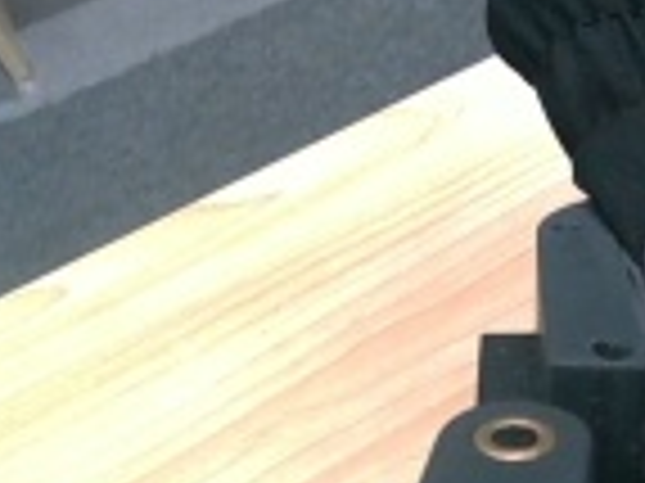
When the point at (164,15) and the point at (457,340) are compared by camera distance, the farther is the point at (164,15).
In this image, the depth of the point at (263,218) is roughly 0.38 meters.
The depth of the point at (403,151) is 0.39 meters.
The point at (110,74) sits 1.43 meters from the camera.
The estimated distance from the point at (272,422) to the point at (263,218) is 0.09 meters.
